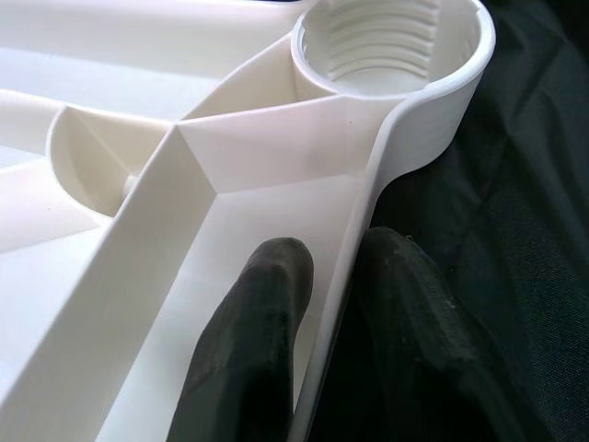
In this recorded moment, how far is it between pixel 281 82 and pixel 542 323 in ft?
0.376

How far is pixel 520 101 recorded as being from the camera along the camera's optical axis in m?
0.142

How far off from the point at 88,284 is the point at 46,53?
0.563ft

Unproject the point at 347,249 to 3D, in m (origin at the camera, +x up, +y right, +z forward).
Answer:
(-0.006, 0.010, 0.081)

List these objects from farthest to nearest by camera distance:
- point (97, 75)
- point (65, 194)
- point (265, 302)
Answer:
point (97, 75) > point (65, 194) > point (265, 302)

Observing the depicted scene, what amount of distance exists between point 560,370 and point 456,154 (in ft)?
0.249

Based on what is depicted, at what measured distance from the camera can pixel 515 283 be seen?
0.105m

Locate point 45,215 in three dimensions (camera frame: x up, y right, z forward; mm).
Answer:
(1, -94, 137)

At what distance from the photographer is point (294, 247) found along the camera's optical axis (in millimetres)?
84

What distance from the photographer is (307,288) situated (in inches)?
3.38

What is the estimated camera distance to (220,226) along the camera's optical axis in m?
0.136

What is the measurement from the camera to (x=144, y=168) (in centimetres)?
11.3

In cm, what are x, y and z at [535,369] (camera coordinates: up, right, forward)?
(-3.7, 5.8, 9.2)

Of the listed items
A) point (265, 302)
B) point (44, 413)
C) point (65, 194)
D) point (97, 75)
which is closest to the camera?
point (265, 302)

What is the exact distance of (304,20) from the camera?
130 millimetres

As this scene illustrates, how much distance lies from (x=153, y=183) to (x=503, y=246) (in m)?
0.108

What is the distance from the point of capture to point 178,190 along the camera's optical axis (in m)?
0.124

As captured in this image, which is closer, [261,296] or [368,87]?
[261,296]

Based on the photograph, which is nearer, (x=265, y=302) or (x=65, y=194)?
(x=265, y=302)

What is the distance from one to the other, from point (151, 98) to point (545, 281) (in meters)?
0.173

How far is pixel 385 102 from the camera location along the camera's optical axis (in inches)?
3.86

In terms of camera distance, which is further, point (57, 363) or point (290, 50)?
point (290, 50)

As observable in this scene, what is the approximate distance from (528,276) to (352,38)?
0.103 meters
